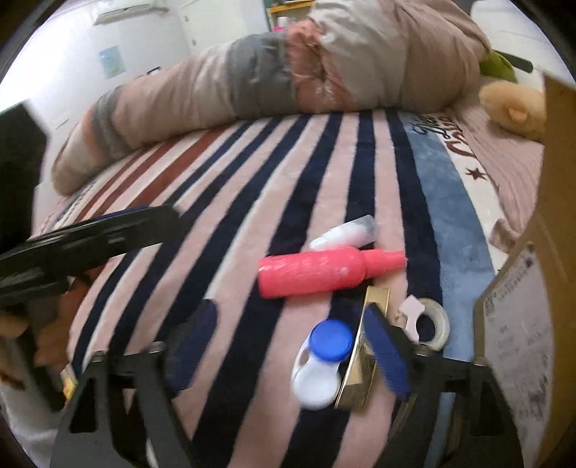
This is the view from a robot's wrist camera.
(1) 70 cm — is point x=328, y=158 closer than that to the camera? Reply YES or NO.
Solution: YES.
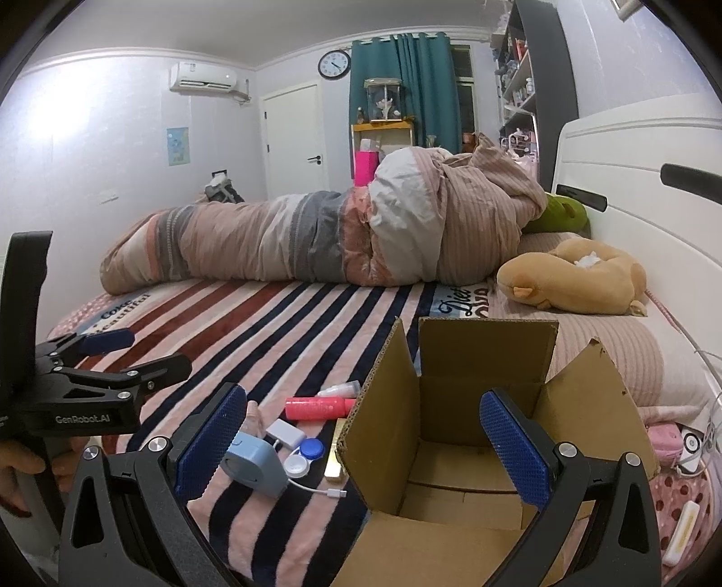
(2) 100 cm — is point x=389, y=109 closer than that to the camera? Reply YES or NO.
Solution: NO.
